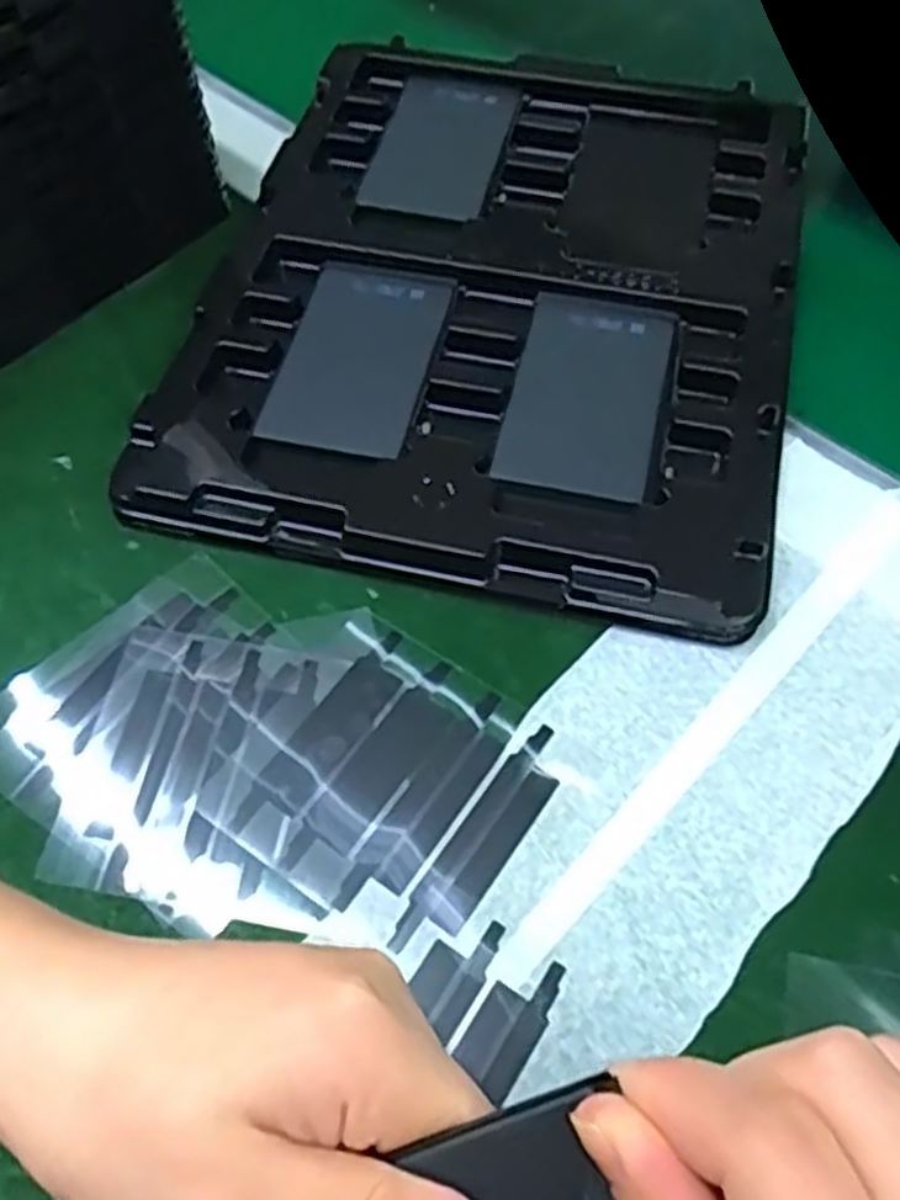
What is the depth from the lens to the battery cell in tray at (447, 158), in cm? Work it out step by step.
Opposite edges: (458, 80), (410, 215)
Physical size parallel to the image plane ~ 6.3 cm
Size in the image = sqrt((458 - 410)**2 + (215 - 80)**2) = 143 px
Focal length ~ 950 px
Depth = focal length * physical size / size in the image = 950 * 6.3 / 143 = 41.9 cm
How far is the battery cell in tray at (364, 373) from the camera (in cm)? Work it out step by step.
Opposite edges: (379, 270), (320, 451)
Physical size parallel to the image plane ~ 7.0 cm
Size in the image = sqrt((379 - 320)**2 + (451 - 270)**2) = 190 px
Depth = focal length * physical size / size in the image = 950 * 7.0 / 190 = 35.0 cm
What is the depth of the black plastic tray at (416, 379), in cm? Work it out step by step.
Opposite edges: (132, 422), (774, 553)
Physical size parallel to the image plane ~ 25.5 cm
Size in the image = sqrt((774 - 132)**2 + (553 - 422)**2) = 655 px
Depth = focal length * physical size / size in the image = 950 * 25.5 / 655 = 37.0 cm
